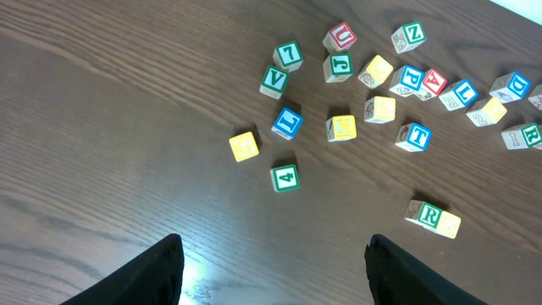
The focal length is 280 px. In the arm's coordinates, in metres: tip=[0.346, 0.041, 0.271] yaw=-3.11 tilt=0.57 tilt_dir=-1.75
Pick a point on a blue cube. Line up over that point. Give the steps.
Blue cube: pixel (289, 122)
Where the gripper would land: (243, 198)
Gap right in the image: about 0.055 m
Gap up in the image: about 0.099 m
Image right, in the arm's axes = (cos(yaw), sin(yaw)) = (cos(-3.11), sin(-3.11)) = (-1.000, -0.032)
Image up, in the arm's axes = (-sin(yaw), cos(yaw)) = (0.032, -1.000)
Move = gap right * image right + gap up * image up = 0.055 * (-1.000, -0.032) + 0.099 * (0.032, -1.000) = (-0.052, -0.101) m
New position = tip + move = (0.346, 0.041) + (-0.052, -0.101) = (0.294, -0.060) m
Distance to move = sqrt((-0.052)^2 + (-0.101)^2) = 0.114 m
Already lined up (within 0.02 m)? 0.114 >= 0.02, so no
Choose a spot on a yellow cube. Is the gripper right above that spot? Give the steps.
Yellow cube: pixel (241, 142)
Where the gripper would land: (243, 198)
Gap right in the image: about -0.005 m
Gap up in the image: about 0.071 m
Image right, in the arm's axes = (cos(yaw), sin(yaw)) = (cos(-3.11), sin(-3.11)) = (-1.000, -0.032)
Image up, in the arm's axes = (-sin(yaw), cos(yaw)) = (0.032, -1.000)
Move = gap right * image right + gap up * image up = -0.005 * (-1.000, -0.032) + 0.071 * (0.032, -1.000) = (0.007, -0.071) m
New position = tip + move = (0.346, 0.041) + (0.007, -0.071) = (0.353, -0.030) m
Distance to move = sqrt(0.007^2 + (-0.071)^2) = 0.071 m
Lined up (within 0.02 m)? 0.071 >= 0.02, so no
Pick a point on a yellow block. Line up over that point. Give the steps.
Yellow block: pixel (381, 69)
Where the gripper would land: (243, 198)
Gap right in the image: about 0.183 m
Gap up in the image: about 0.177 m
Image right, in the arm's axes = (cos(yaw), sin(yaw)) = (cos(-3.11), sin(-3.11)) = (-1.000, -0.032)
Image up, in the arm's axes = (-sin(yaw), cos(yaw)) = (0.032, -1.000)
Move = gap right * image right + gap up * image up = 0.183 * (-1.000, -0.032) + 0.177 * (0.032, -1.000) = (-0.177, -0.183) m
New position = tip + move = (0.346, 0.041) + (-0.177, -0.183) = (0.169, -0.142) m
Distance to move = sqrt((-0.177)^2 + (-0.183)^2) = 0.255 m
Already lined up (within 0.02 m)? 0.255 >= 0.02, so no
